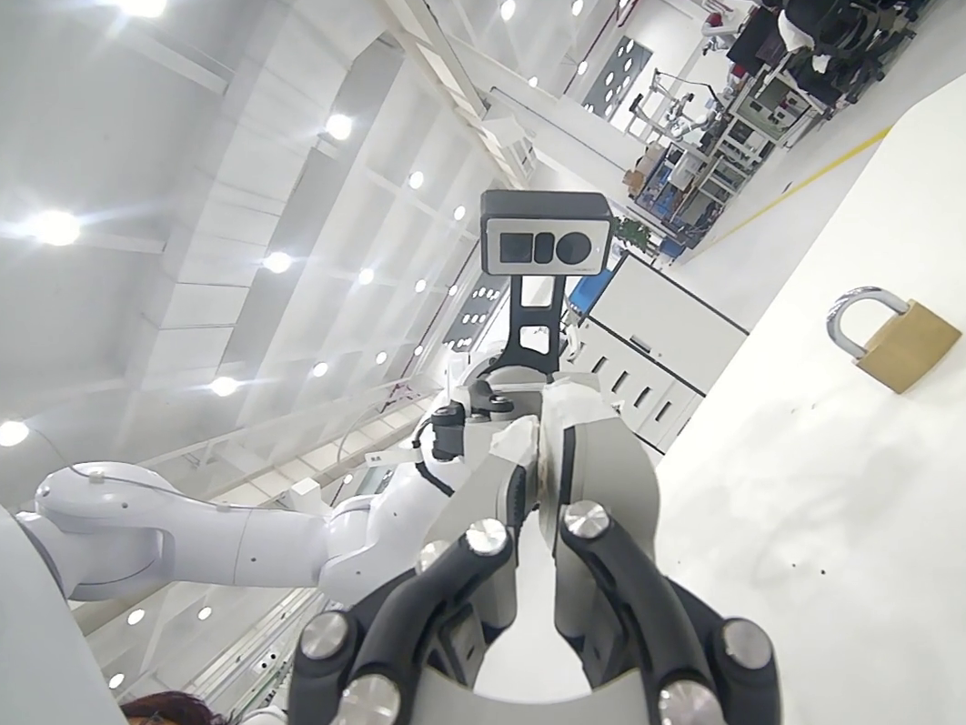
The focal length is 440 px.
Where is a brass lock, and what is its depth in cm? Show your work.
Position in the image: (907, 347)
Edges: (862, 370), (911, 300)
Size in the image = √((911 − 862)² + (370 − 300)²) = 85 px
Physical size ≈ 4.4 cm
Distance = focal length × physical size / size in the image = 440 × 4.4 / 85 = 22.8 cm
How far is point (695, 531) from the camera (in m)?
0.37
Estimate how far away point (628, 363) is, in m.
2.02
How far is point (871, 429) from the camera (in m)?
0.25
